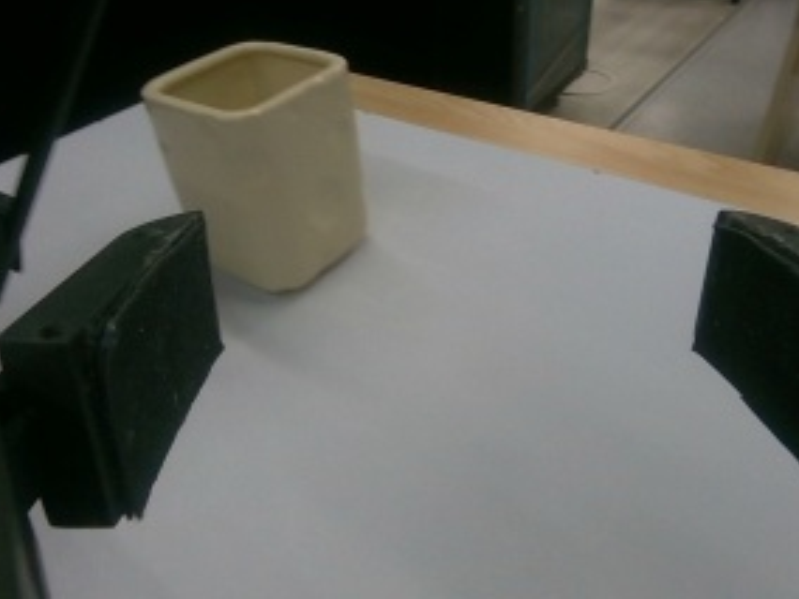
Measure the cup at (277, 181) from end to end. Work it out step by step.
Physical size ≈ 13.6 cm
Edge pixels: (232, 45), (311, 282)
Apparent size = sqrt((311 - 232)^2 + (282 - 45)^2) = 250 px
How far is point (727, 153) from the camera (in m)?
1.788
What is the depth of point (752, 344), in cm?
9.2
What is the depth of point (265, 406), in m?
0.275
